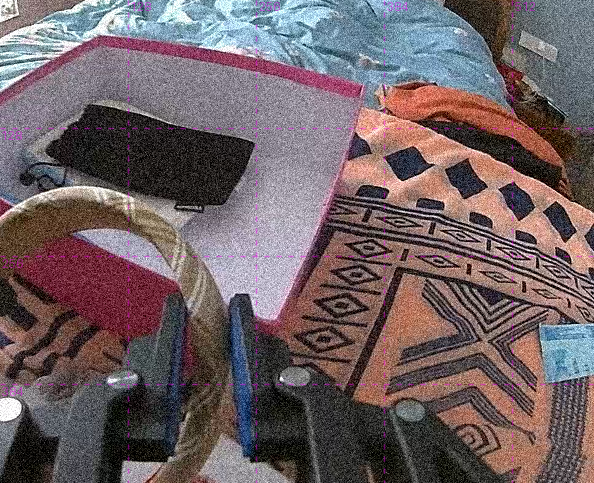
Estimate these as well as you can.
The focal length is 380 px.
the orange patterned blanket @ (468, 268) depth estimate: 32 cm.
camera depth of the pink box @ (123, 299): 18 cm.
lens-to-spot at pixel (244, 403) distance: 8 cm.
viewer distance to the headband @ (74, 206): 13 cm.
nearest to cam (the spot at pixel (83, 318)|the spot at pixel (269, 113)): The spot at pixel (83, 318).
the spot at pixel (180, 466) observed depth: 10 cm.
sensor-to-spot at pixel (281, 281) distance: 28 cm.
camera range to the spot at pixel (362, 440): 7 cm.
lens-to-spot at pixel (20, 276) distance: 23 cm.
